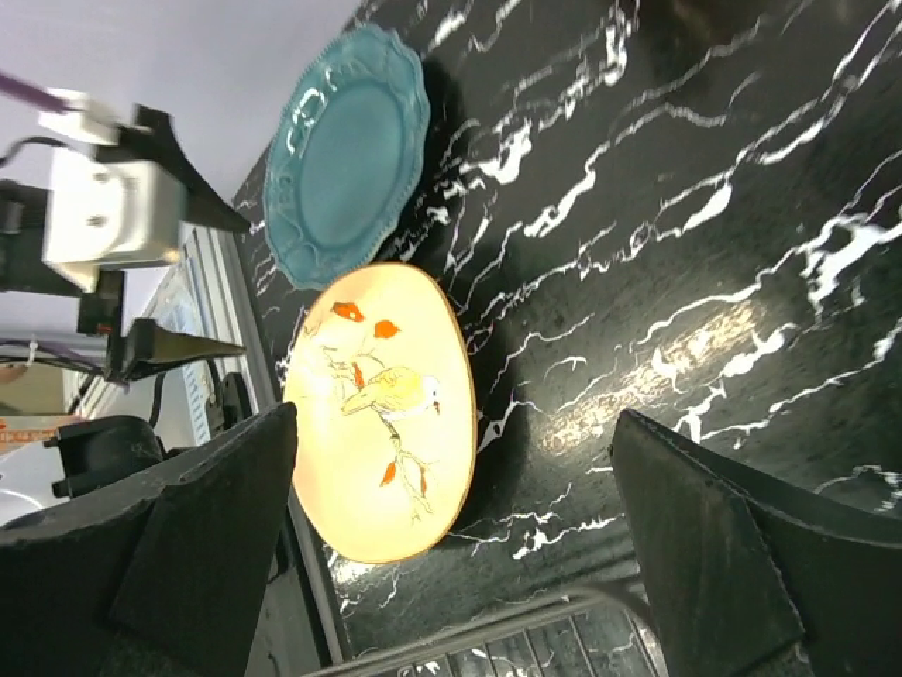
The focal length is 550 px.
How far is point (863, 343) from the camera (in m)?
0.216
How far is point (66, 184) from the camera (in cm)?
23.0
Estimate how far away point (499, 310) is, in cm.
33.7
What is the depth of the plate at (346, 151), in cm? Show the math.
Real span ≈ 20.1 cm
Opposite edges: (300, 286), (392, 31)
Span in pixels = √((392 − 300)² + (286 − 31)²) = 271 px
Distance from the camera = focal length × real span ÷ span in pixels = 550 × 20.1 ÷ 271 = 40.8 cm
